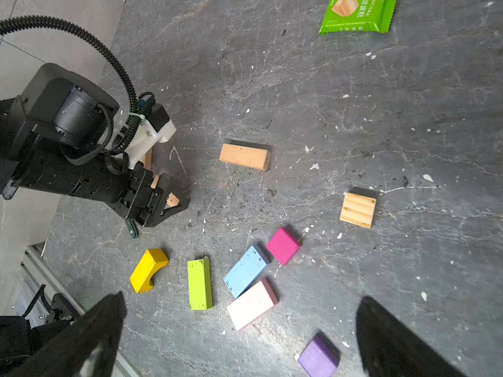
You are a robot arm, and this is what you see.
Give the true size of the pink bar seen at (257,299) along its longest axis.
2.5 in.
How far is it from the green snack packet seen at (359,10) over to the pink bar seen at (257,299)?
13.8 in.
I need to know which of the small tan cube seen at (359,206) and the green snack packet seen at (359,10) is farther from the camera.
The green snack packet.
